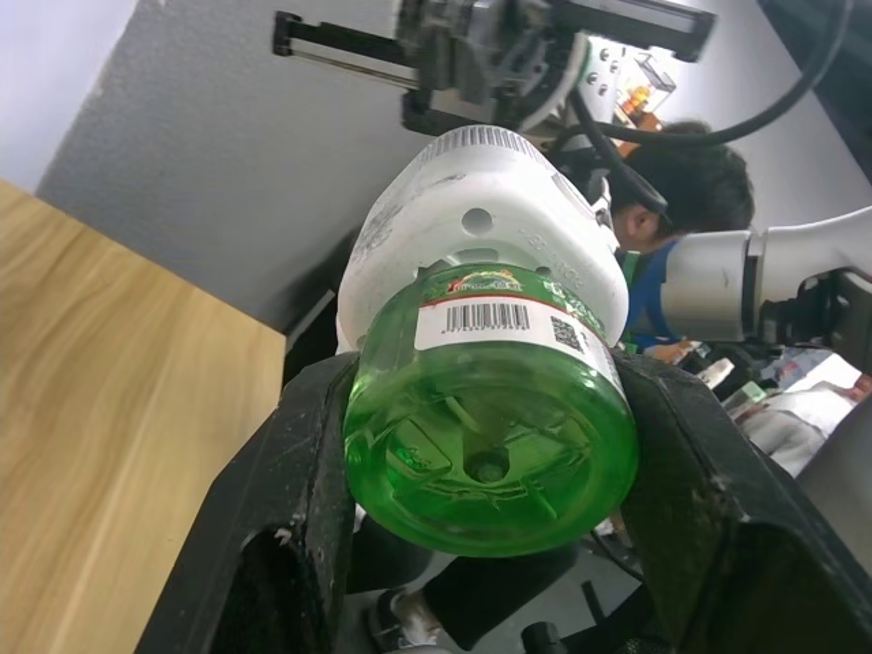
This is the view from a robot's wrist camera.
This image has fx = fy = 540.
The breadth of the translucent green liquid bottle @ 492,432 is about 3.9 cm.
